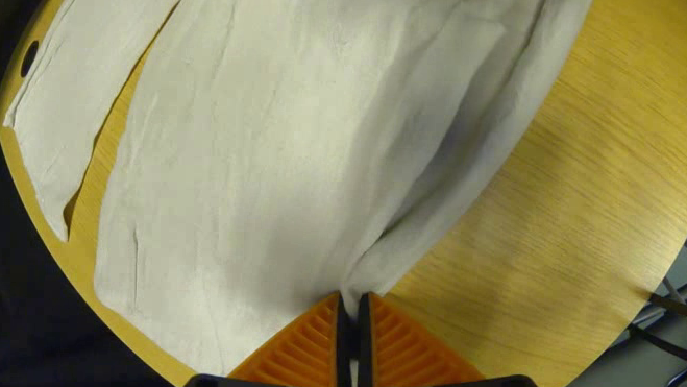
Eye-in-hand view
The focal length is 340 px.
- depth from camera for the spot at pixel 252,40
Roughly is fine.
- 15 cm.
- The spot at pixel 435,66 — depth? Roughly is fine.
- 12 cm.
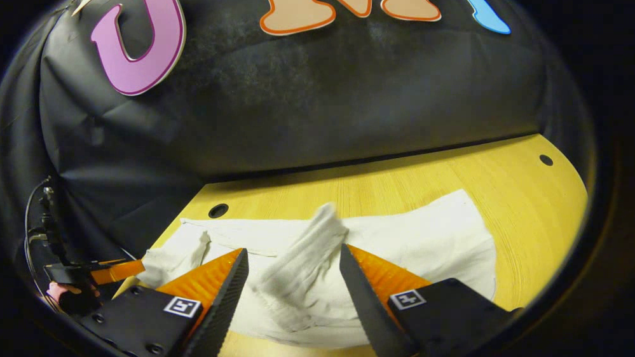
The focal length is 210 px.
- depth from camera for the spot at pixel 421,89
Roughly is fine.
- 33 cm.
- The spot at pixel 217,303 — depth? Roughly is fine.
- 7 cm.
